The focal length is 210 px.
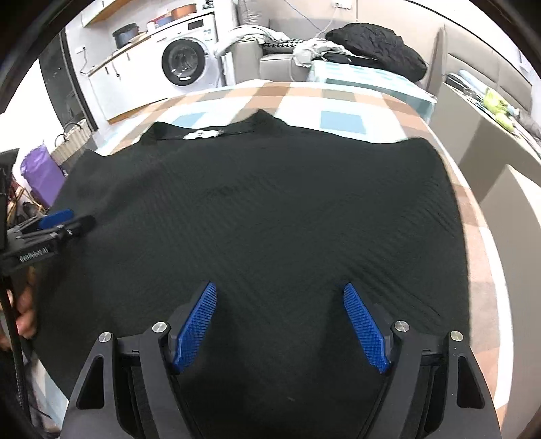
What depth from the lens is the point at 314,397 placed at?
8.9cm

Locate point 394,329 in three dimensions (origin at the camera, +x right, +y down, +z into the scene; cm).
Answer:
(4.7, 3.9, 6.8)

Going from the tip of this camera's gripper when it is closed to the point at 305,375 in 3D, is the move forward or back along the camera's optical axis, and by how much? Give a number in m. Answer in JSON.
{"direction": "back", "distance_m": 0.033}

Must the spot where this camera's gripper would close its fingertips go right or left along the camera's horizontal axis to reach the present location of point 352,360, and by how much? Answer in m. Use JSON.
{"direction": "right", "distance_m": 0.042}

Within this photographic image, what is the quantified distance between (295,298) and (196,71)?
79.86 inches

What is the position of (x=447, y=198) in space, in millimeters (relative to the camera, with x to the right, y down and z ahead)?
(154, -31, 141)

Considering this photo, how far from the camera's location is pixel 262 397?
9.0 cm

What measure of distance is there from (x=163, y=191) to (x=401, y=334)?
8.32 inches

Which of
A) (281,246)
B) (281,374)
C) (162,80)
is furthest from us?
(162,80)

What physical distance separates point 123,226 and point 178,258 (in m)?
0.080

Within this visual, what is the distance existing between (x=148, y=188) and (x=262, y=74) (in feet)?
5.149

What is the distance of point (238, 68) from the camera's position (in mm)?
1216

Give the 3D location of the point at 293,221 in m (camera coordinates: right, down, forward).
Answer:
(0.010, -0.008, 0.152)

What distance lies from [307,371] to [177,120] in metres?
0.403

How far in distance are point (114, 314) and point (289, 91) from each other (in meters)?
0.423

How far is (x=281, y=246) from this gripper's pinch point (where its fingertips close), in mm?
30

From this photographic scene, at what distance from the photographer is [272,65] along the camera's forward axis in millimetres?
1153

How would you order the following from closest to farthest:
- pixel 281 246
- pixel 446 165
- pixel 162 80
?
1. pixel 281 246
2. pixel 446 165
3. pixel 162 80

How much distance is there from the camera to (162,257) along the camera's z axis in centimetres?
14.0

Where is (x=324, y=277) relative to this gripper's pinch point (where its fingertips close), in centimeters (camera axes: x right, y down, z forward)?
(2.7, -0.8, -0.2)

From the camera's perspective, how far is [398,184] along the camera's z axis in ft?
0.520

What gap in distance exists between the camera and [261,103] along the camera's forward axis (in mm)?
298

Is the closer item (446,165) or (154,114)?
(446,165)

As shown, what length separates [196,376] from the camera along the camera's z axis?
9.6 cm

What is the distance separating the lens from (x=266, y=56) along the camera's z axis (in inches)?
45.05

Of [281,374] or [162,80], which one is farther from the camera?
[162,80]

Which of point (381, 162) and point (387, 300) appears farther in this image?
point (381, 162)
